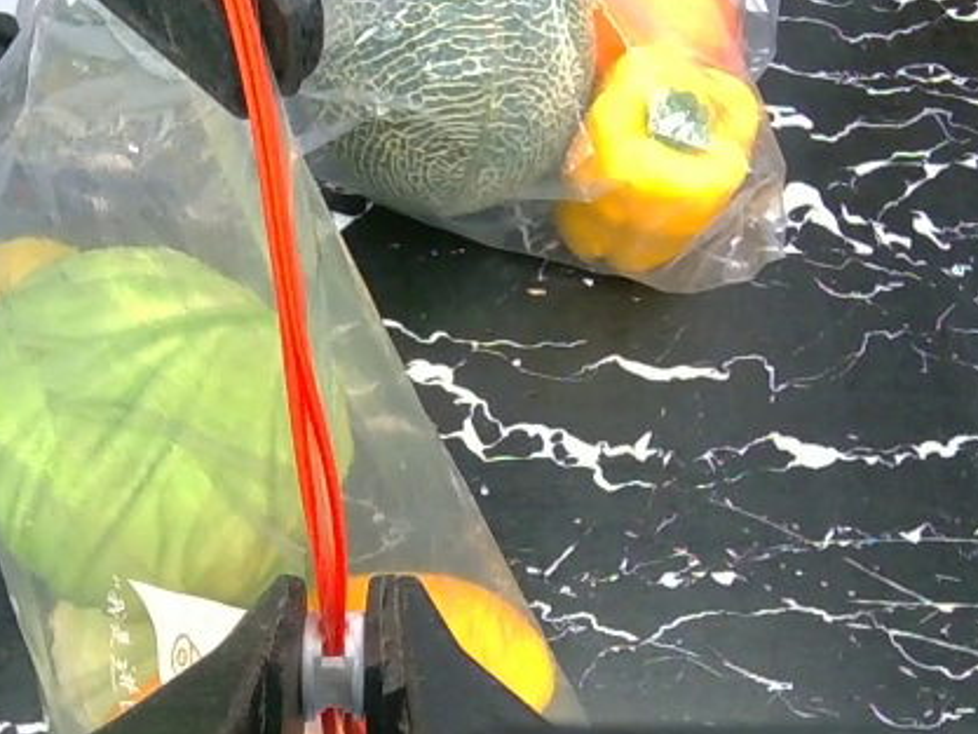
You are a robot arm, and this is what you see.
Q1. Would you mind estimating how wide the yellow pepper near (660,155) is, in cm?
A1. 6.1cm.

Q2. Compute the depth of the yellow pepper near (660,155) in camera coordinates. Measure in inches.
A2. 13.3in.

